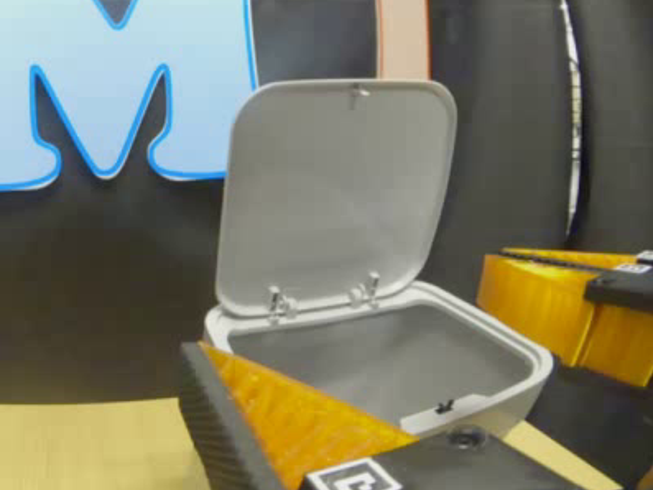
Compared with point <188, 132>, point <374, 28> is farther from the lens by 132 millimetres.
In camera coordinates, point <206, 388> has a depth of 130 millimetres.
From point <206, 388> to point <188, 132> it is 558 millimetres.
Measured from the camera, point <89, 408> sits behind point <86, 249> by 103 millimetres.
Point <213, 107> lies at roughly 634 millimetres from the camera.
